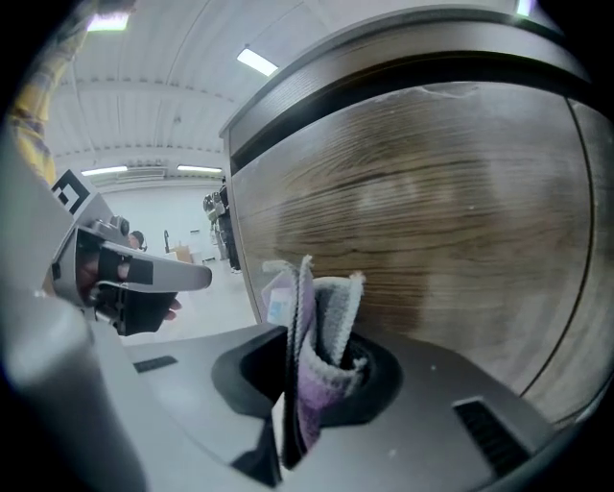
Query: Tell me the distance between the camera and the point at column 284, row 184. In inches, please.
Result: 5.1
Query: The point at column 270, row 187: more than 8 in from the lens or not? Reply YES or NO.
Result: NO.
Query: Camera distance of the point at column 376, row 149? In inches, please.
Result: 3.2
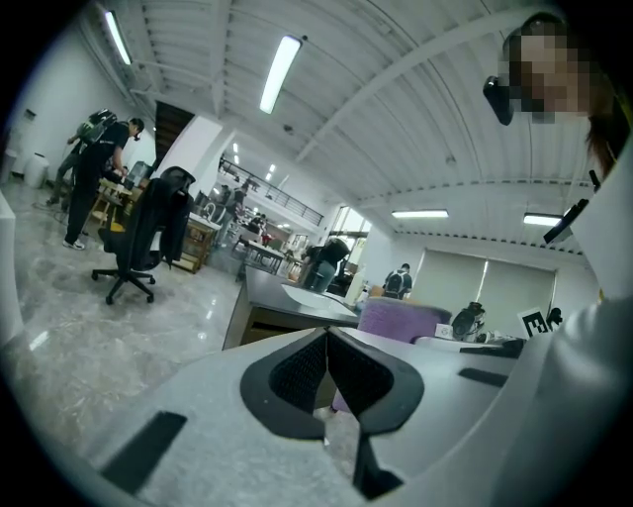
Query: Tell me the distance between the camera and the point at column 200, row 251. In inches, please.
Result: 78.5
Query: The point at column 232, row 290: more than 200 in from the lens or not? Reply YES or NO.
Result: NO.
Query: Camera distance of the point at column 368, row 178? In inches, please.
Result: 110.6
